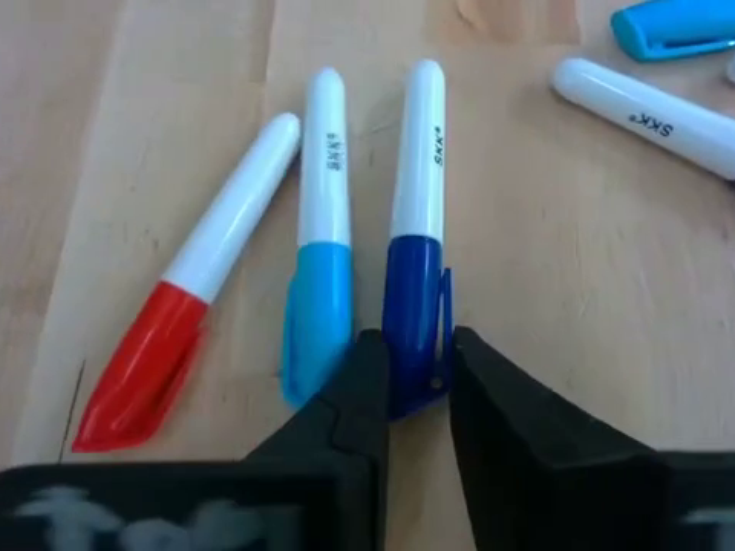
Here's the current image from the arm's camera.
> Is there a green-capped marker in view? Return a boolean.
False
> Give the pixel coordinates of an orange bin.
Not found
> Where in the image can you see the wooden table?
[77, 138]
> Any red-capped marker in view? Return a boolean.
True
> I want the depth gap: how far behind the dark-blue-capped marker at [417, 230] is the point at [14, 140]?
~2.4 cm
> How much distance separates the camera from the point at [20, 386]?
~11.0 cm
